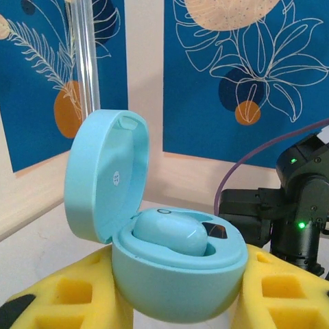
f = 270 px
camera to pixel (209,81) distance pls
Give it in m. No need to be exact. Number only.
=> 0.67
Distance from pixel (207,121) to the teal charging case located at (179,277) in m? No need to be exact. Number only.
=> 0.66
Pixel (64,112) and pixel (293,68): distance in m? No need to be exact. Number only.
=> 0.59
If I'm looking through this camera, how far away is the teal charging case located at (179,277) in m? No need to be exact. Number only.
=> 0.06
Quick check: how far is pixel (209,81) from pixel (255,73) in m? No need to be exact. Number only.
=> 0.11
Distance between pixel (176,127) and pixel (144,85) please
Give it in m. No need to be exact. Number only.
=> 0.14
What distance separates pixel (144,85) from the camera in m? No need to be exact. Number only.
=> 0.74
